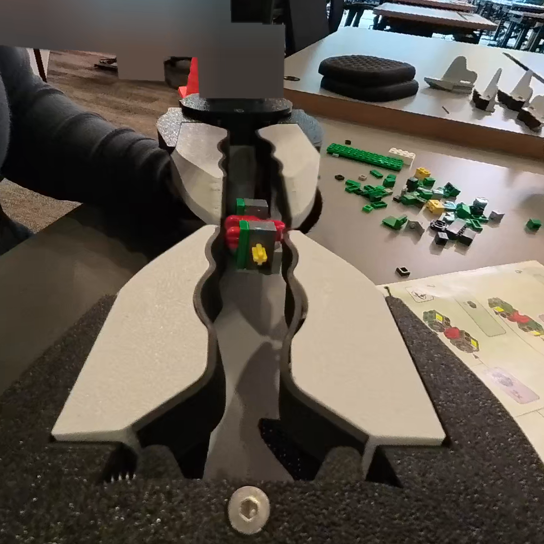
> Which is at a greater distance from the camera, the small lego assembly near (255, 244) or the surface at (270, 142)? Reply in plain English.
For the small lego assembly near (255, 244) versus the surface at (270, 142), the deeper object is the surface at (270, 142).
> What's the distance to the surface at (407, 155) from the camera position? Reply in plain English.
The camera sees the surface at (407, 155) at a depth of 473 millimeters.
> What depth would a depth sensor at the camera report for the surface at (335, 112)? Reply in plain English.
The distance from the camera to the surface at (335, 112) is 591 millimeters.
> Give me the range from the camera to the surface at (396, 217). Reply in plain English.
The surface at (396, 217) appears at a camera distance of 369 millimeters.
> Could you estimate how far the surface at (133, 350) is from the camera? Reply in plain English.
Looking through the camera, the surface at (133, 350) is about 77 millimeters away.
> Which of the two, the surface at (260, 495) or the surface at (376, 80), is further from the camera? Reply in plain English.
Seen from the camera, of the surface at (260, 495) and the surface at (376, 80) the further one is the surface at (376, 80).
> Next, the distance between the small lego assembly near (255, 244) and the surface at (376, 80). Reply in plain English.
A string stretched from the small lego assembly near (255, 244) to the surface at (376, 80) would measure 568 millimeters.
